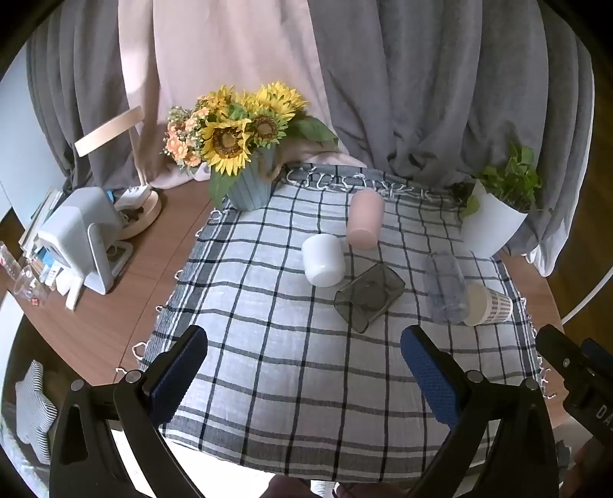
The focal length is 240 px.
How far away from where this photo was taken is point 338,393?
272 mm

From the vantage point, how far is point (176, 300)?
0.358 metres

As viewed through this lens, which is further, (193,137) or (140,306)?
(140,306)

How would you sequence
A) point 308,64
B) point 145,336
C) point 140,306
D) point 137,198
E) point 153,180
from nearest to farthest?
point 145,336
point 140,306
point 308,64
point 137,198
point 153,180

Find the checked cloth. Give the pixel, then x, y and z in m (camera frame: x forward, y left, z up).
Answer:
(291, 367), at (0.297, 0.016, -0.146)

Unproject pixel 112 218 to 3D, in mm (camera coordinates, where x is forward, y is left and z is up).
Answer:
(348, 380, 84)

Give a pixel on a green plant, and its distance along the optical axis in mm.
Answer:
[498, 215], 336 mm

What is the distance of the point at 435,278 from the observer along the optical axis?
14.06 inches

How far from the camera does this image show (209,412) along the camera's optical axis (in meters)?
0.247

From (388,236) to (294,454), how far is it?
422mm

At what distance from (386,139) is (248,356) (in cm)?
51.0

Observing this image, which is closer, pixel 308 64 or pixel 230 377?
pixel 230 377

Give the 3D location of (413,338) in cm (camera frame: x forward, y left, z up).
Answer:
(9.4, -4.9, -3.5)

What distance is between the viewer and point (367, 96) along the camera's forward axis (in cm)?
38.2

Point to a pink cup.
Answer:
(365, 219)

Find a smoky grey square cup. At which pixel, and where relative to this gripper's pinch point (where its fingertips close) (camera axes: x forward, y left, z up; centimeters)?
[368,296], offset (22.1, -10.0, -2.1)

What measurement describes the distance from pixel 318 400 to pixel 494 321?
12.70 inches

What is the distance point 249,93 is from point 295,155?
0.232 metres

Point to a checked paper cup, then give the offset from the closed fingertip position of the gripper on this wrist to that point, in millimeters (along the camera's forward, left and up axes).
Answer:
[489, 304], offset (149, -290, -34)

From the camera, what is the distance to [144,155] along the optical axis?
0.524 metres

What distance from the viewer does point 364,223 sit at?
405mm

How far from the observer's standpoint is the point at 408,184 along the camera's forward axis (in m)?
0.532

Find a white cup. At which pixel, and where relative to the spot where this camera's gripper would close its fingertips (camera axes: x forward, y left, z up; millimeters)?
[324,259], offset (218, -31, 35)
